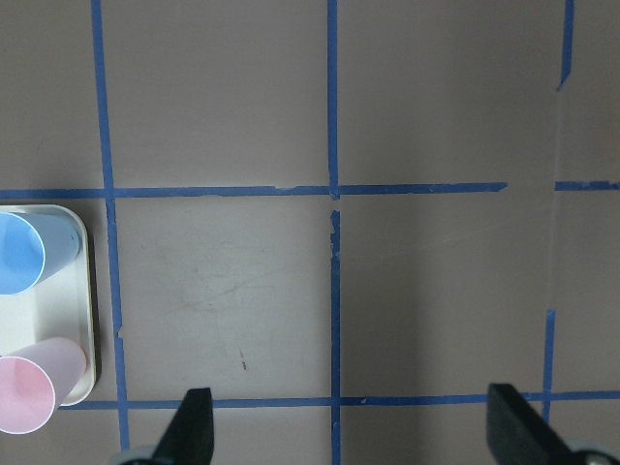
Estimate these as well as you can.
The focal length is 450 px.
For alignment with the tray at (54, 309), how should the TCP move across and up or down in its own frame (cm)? 29.6 cm left and 6.0 cm down
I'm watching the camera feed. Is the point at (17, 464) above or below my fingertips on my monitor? below
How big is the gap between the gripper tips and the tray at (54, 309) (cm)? 44.5 cm
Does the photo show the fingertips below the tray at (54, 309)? yes
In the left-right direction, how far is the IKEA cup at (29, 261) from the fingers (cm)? 30.0 cm left
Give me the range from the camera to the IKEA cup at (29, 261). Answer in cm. 45.4 cm
